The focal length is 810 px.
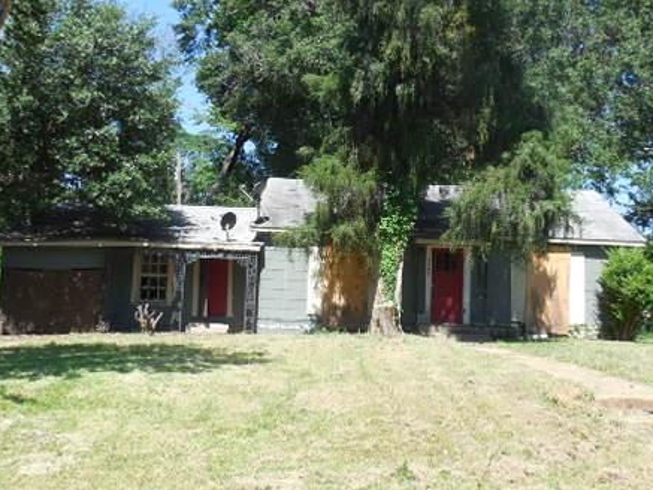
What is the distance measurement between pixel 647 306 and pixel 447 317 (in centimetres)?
543

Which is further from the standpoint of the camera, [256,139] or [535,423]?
[256,139]

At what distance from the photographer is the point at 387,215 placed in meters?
20.1

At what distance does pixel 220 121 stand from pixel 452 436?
28.2 metres

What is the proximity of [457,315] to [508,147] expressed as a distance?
542 centimetres

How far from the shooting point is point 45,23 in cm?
1544

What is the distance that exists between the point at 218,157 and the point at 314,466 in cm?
3147

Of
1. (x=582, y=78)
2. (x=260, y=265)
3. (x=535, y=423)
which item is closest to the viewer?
(x=535, y=423)

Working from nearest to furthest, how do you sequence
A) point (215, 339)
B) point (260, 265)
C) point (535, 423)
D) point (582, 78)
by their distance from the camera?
point (535, 423), point (215, 339), point (260, 265), point (582, 78)

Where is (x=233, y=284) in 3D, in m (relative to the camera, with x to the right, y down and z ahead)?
(-2.64, 1.13, 23.47)

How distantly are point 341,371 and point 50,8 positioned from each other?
1309 centimetres

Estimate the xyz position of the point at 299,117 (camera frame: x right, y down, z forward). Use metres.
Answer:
(-1.03, -4.93, 31.10)

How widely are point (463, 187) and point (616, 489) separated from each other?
40.1 ft

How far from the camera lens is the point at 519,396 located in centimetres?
1062

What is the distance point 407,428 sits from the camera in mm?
9081

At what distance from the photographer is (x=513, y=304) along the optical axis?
22917 mm

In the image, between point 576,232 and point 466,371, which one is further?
point 576,232

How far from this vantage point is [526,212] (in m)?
18.2

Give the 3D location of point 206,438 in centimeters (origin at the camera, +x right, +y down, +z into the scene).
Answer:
(-126, 205, 875)

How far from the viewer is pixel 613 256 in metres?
22.1

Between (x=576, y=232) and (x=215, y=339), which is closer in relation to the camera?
(x=215, y=339)

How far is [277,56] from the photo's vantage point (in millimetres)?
28542

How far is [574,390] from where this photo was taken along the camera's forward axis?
10821 mm
